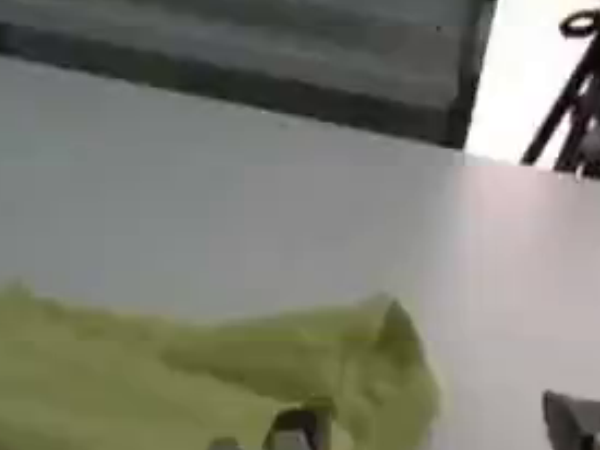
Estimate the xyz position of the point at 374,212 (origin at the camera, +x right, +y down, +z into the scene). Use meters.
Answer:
(0.047, -0.007, 0.443)

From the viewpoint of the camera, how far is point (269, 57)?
1074 mm

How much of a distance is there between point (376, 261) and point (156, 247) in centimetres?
11.1

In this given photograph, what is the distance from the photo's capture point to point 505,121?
4.795 feet

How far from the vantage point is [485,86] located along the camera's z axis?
144.4 cm

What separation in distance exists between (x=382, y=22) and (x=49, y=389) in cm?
117.3

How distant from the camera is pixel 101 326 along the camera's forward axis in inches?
12.02

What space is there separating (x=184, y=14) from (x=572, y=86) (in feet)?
2.166

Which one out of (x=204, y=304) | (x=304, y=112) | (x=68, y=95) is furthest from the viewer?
(x=304, y=112)

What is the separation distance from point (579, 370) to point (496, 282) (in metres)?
0.080

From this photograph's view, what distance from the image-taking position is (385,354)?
0.979ft

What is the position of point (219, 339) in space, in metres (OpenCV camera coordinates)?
(-0.031, 0.046, 0.298)

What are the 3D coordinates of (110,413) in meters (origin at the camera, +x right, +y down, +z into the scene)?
(-0.064, 0.065, 0.259)

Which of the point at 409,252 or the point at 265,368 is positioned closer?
the point at 265,368

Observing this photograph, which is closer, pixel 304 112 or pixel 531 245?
pixel 531 245

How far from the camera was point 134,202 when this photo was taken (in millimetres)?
419

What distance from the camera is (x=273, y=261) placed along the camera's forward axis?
1.229 ft

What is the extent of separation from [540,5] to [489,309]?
1.165 m

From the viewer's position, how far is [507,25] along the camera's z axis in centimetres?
136.9

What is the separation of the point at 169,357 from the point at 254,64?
834mm

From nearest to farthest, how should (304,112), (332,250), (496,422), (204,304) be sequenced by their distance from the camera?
1. (496,422)
2. (204,304)
3. (332,250)
4. (304,112)

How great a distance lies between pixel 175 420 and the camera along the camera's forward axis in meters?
0.258

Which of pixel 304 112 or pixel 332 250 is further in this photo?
pixel 304 112
